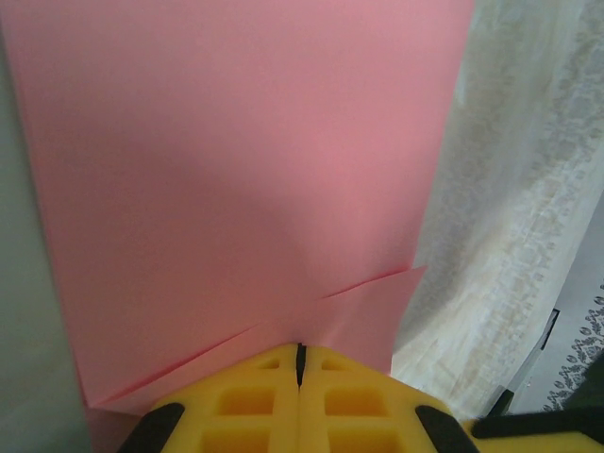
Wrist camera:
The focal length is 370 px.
i need the depth for pixel (x=260, y=427)
Answer in cm. No need to be exact. Just the number. Answer: 6
For this image, determine the depth of pixel (x=290, y=170). Answer in cm. No need to be exact. Just the number. Answer: 7
which one closer to camera, pixel (x=534, y=255) or pixel (x=496, y=233)? Answer: pixel (x=496, y=233)
Depth estimate for pixel (x=264, y=268), please. Answer in cm. No need to be exact. Just the number. Answer: 8
Camera-to-pixel (x=49, y=52) range, in cm? No need to be exact. Just the number. Answer: 4
Is pixel (x=421, y=364) more than 8.4 cm from where the picture was taken? Answer: Yes
What's the length of the vector from pixel (x=534, y=255) to pixel (x=260, y=427), in cm? No need to be exact. Just the number. Answer: 29
